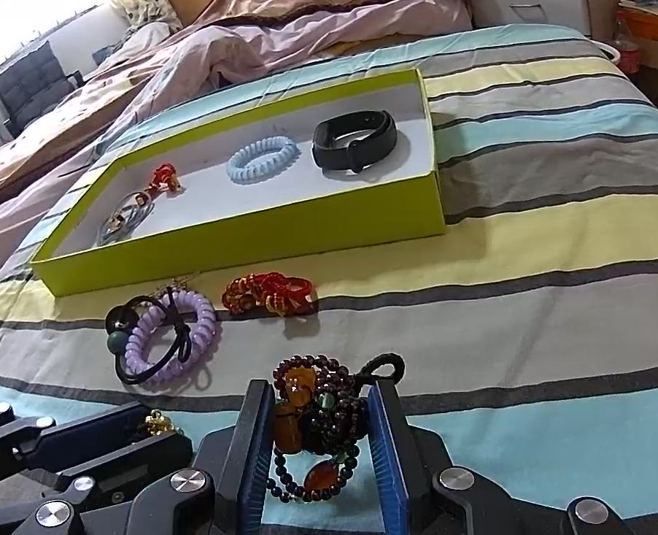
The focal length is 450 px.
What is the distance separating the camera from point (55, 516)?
0.059 metres

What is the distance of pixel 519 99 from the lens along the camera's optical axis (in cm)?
28.2

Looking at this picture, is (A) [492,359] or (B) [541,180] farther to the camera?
(B) [541,180]

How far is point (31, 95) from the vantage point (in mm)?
2142

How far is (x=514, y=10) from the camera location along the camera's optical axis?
1.058 metres

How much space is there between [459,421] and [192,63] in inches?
34.50

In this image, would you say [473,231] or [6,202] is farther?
[6,202]

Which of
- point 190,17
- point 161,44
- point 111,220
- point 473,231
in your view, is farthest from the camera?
point 190,17

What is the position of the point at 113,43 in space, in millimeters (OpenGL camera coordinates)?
(-1424, 1512, -2484)

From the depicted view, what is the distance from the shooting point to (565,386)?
0.132 m

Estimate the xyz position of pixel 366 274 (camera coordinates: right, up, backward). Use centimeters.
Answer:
(1.7, -0.3, -20.4)

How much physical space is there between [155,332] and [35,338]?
0.118 m

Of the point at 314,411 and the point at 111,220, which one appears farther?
the point at 111,220

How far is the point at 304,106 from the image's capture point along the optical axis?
0.326 m

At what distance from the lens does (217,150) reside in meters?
0.357

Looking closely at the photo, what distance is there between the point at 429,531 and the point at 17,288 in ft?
1.250

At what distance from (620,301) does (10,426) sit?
244 mm

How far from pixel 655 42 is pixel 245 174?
4.411 feet

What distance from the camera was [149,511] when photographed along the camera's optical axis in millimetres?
65

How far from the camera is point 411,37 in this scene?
3.568 feet

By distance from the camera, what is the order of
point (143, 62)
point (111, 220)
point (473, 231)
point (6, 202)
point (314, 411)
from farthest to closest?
point (143, 62)
point (6, 202)
point (111, 220)
point (473, 231)
point (314, 411)

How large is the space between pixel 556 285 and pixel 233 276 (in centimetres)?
15.9

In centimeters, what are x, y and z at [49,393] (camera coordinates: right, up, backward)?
(-15.9, -7.1, -21.2)
